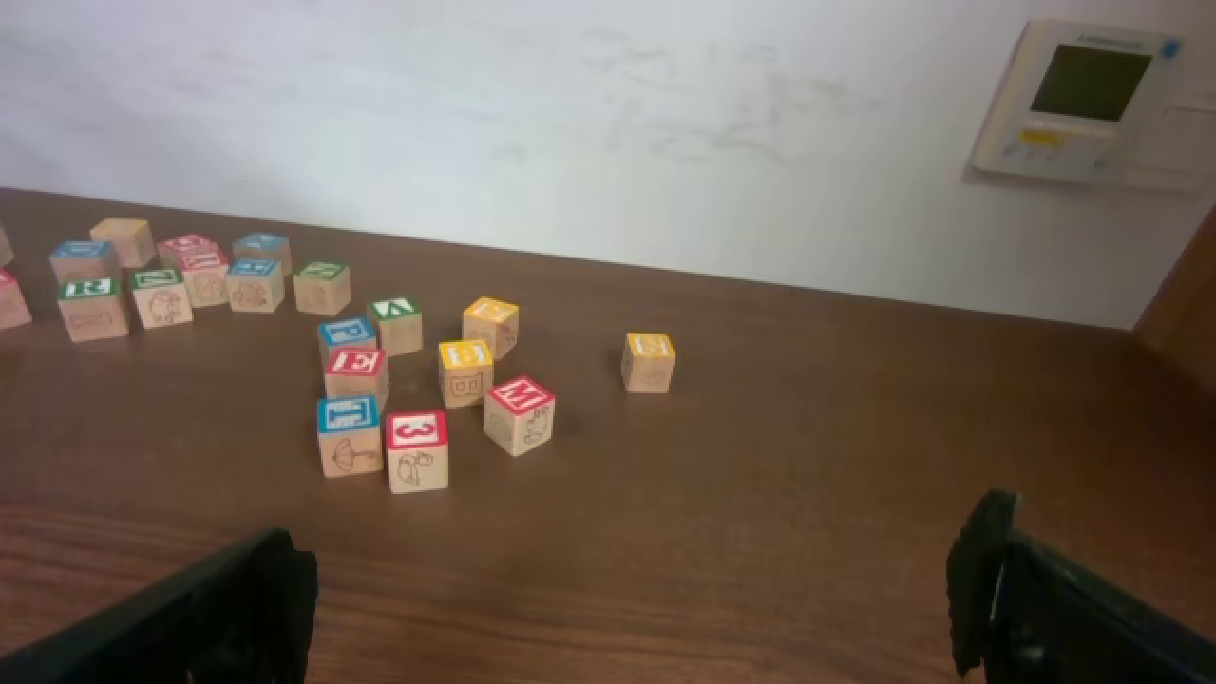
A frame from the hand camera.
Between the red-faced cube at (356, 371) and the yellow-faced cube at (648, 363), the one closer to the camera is the red-faced cube.
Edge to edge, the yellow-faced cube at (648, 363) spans 3.5 centimetres.
